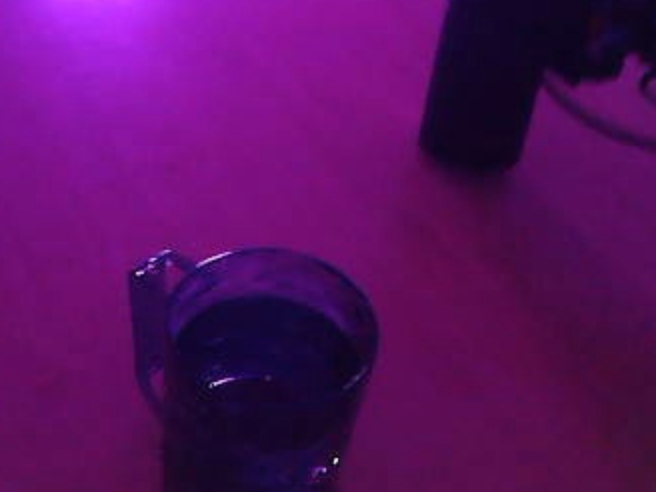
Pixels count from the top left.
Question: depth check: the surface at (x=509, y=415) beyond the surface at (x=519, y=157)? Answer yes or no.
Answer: no

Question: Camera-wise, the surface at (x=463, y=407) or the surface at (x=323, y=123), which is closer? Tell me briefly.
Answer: The surface at (x=463, y=407), I think.

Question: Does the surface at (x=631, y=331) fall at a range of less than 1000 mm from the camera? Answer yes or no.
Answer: yes

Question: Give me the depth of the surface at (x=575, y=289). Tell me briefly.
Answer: The depth is 507 mm.

